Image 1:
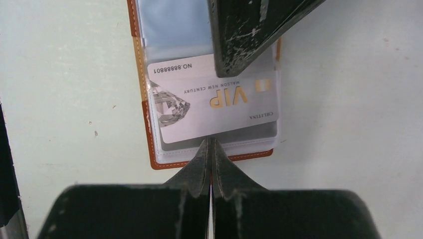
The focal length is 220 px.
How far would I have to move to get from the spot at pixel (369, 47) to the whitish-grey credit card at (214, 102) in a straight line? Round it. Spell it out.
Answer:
fourteen centimetres
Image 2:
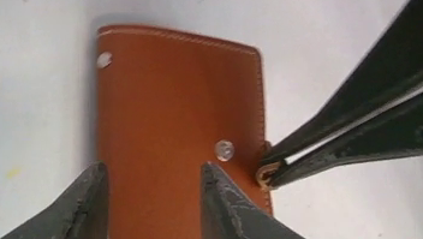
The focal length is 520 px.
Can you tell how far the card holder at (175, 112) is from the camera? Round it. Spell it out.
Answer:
twenty-one centimetres
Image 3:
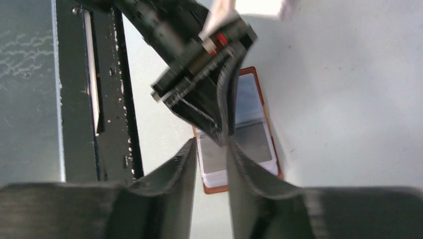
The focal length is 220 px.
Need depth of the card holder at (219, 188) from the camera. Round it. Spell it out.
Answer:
twenty-eight centimetres
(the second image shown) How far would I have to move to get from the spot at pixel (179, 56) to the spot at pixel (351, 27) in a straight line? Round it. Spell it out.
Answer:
twenty-four centimetres
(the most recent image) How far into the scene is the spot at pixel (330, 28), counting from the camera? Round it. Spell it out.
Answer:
twenty-nine centimetres
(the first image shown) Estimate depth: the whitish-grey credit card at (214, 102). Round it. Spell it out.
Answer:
fifteen centimetres
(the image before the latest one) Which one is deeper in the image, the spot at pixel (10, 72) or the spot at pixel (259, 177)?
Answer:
the spot at pixel (259, 177)
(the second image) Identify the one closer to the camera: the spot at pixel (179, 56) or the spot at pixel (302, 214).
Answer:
the spot at pixel (179, 56)
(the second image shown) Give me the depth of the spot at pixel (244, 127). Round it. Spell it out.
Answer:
twenty-three centimetres
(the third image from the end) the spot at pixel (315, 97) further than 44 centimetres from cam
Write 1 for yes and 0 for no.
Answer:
0
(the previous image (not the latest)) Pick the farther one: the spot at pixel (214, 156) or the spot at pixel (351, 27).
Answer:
the spot at pixel (351, 27)
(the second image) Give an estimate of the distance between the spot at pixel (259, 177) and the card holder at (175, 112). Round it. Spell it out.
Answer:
four centimetres
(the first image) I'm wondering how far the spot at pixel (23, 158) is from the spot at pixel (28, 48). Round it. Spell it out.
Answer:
eight centimetres
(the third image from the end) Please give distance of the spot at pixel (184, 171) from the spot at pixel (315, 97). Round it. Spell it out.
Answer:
fourteen centimetres
